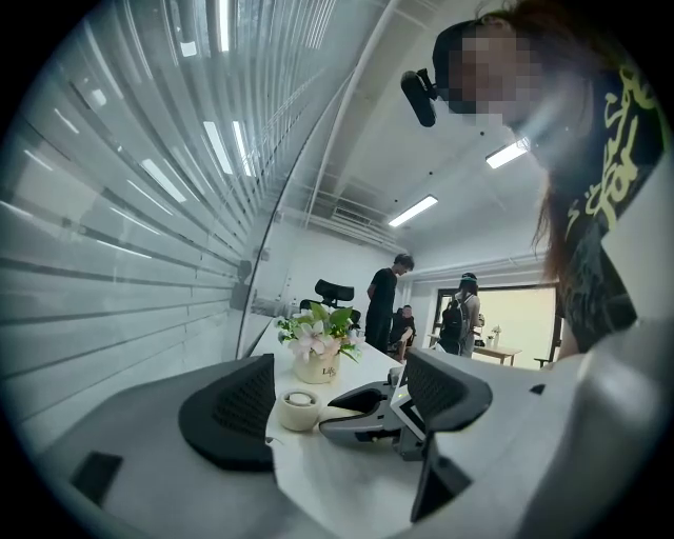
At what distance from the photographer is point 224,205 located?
0.177 m

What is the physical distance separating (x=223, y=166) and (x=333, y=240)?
3717 mm

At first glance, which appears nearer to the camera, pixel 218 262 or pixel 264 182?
pixel 218 262

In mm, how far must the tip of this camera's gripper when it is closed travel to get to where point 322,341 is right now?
234

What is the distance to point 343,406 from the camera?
21.5 cm

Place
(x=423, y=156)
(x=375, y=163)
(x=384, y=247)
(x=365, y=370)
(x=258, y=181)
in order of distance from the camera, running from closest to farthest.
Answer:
(x=258, y=181) → (x=365, y=370) → (x=423, y=156) → (x=375, y=163) → (x=384, y=247)

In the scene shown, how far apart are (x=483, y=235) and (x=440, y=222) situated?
1045mm

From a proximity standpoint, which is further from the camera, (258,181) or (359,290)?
(359,290)

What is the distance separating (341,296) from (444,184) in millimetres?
2624

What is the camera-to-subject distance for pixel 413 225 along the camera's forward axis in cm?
366.6

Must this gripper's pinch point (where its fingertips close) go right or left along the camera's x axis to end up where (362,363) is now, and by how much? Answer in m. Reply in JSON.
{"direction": "right", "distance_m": 0.090}

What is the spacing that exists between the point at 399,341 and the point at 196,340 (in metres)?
3.187

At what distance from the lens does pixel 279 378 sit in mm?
322

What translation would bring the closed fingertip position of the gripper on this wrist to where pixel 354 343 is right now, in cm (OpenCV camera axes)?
(4.0, 14.9, 30.9)

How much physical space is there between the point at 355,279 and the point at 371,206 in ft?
5.787

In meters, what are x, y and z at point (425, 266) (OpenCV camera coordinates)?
(2.121, -0.100, 3.513)

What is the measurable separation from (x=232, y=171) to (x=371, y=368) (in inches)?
25.47

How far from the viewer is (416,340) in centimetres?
340.3

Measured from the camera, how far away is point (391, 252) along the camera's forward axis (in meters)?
4.227

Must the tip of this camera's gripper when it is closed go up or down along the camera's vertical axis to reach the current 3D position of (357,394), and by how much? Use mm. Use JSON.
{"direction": "down", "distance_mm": 150}

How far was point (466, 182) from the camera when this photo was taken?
1.982 m

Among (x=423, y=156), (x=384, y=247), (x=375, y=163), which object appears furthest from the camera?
(x=384, y=247)

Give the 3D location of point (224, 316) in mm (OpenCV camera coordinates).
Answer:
(-215, 87, 263)

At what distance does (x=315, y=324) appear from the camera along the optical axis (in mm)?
325

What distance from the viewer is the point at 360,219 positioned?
12.209 feet

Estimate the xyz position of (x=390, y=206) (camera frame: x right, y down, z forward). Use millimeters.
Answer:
(1184, -1435, 3311)
